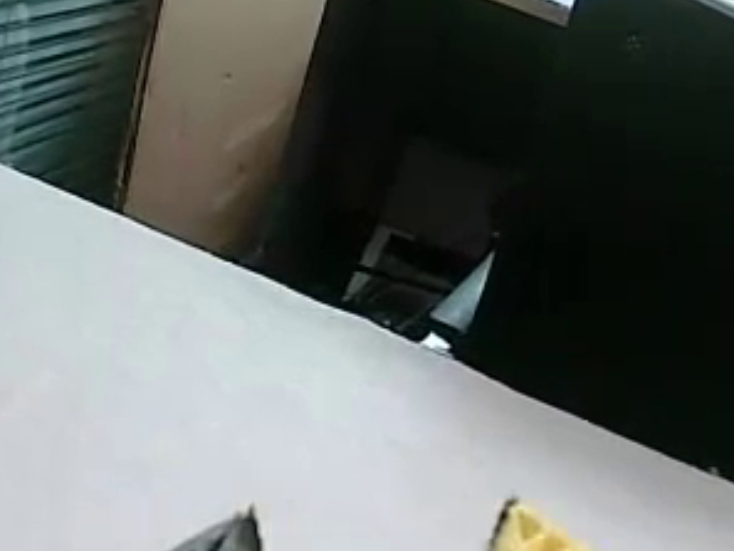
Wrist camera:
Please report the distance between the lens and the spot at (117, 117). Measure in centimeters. Roughly 127.5 centimeters from the viewpoint.
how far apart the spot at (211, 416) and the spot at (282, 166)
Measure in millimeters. I get 1371 millimeters.
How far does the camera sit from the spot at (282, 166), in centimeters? It's roughly 179.3 centimeters from the lens.
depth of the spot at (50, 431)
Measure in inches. 16.0 inches from the camera.
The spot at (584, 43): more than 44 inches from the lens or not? No.
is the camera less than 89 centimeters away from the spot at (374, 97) No.
